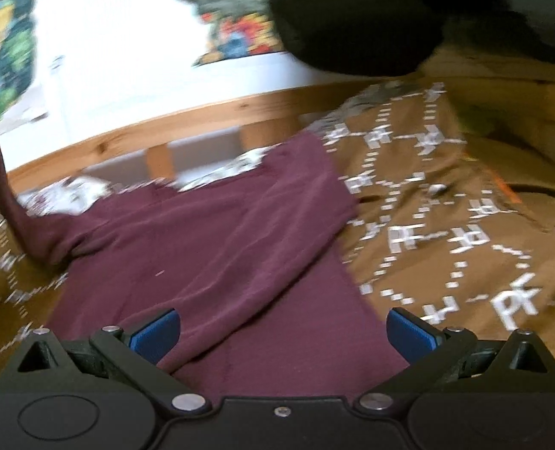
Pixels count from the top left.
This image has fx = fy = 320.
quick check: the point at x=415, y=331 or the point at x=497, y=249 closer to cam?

point at x=415, y=331

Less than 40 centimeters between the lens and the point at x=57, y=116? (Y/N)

N

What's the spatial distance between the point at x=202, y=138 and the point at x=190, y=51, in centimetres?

19.7

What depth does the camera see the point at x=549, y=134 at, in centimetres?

31.6

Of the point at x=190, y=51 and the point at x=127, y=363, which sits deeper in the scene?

point at x=190, y=51

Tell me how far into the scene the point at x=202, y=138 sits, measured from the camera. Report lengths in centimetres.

59.8

